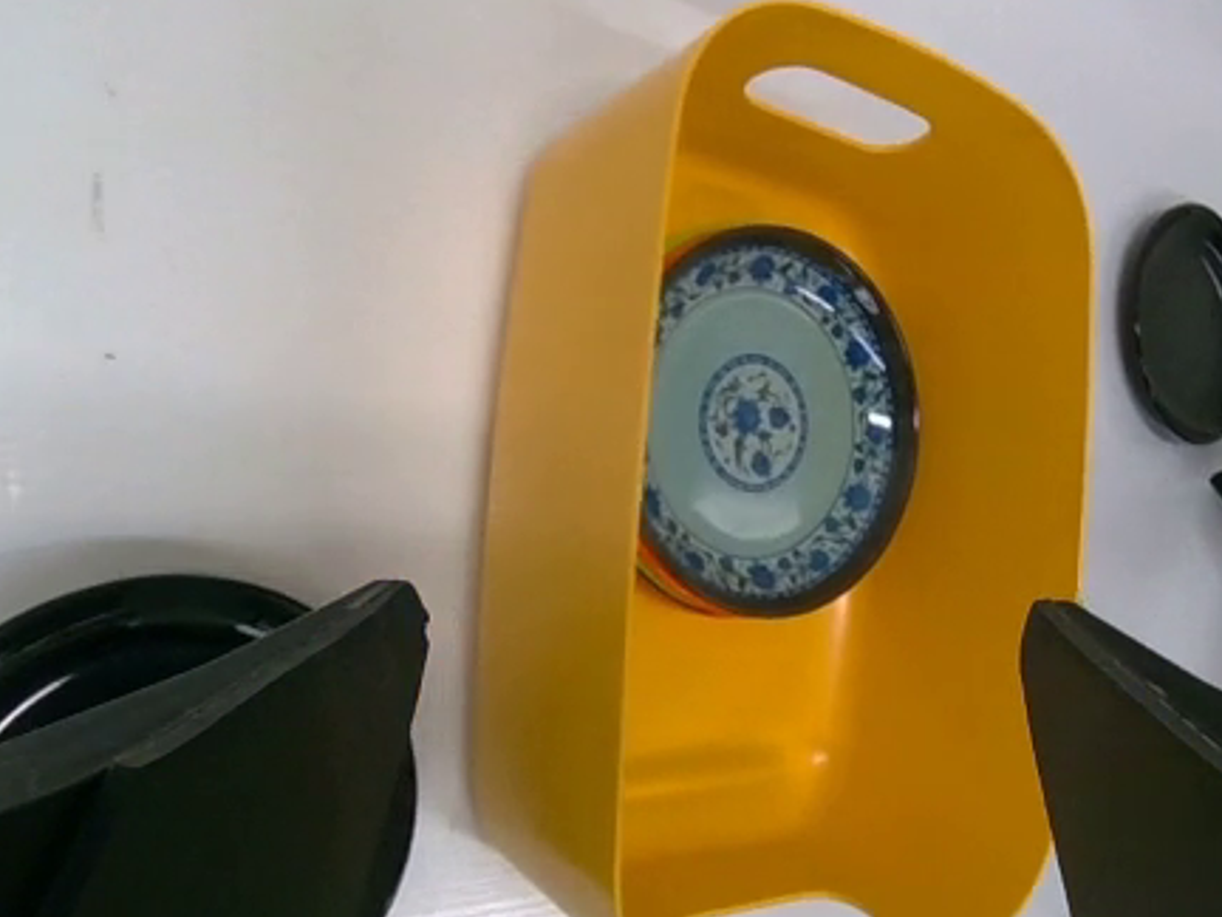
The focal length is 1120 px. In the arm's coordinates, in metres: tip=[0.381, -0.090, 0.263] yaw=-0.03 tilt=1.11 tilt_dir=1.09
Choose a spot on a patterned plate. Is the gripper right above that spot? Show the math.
Patterned plate: at (782, 428)
Where the gripper would land: (205, 569)
Gap right in the image ≈ 0.204 m
Gap up in the image ≈ 0.056 m
Image right, in the arm's axes = (cos(yaw), sin(yaw)) = (cos(-0.03), sin(-0.03)) = (1.000, -0.030)
Image up, in the arm's axes = (-sin(yaw), cos(yaw)) = (0.030, 1.000)
Move = gap right · image right + gap up · image up = 0.204 · (1.000, -0.030) + 0.056 · (0.030, 1.000) = (0.206, 0.050) m
New position = tip + move = (0.381, -0.090) + (0.206, 0.050) = (0.587, -0.040) m
Length of the move = √(0.206² + 0.050²) = 0.212 m
Lined up (within 0.02 m)? 0.212 ≥ 0.02, so no
